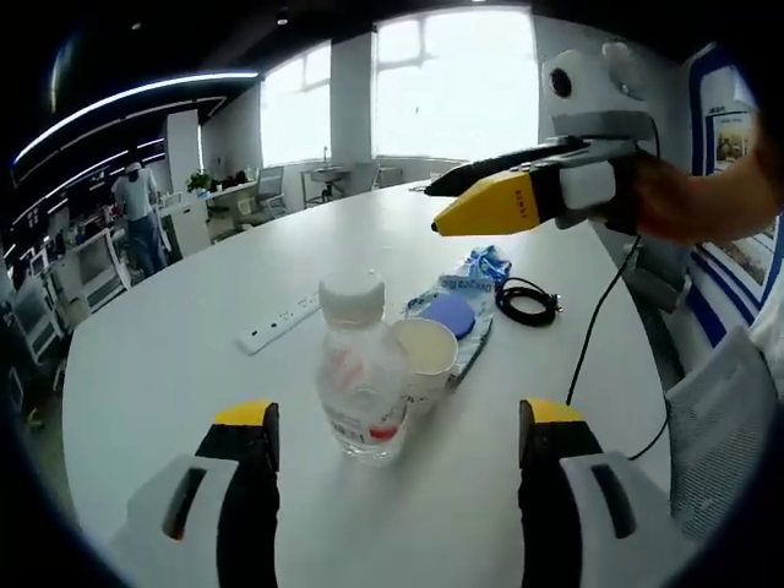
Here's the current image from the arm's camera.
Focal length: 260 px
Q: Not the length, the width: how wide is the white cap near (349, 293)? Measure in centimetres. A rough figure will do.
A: roughly 3 cm
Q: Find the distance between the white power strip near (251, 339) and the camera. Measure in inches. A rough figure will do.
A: roughly 13 in
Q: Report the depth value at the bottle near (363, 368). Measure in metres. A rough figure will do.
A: roughly 0.13 m
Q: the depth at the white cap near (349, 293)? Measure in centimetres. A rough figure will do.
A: roughly 11 cm
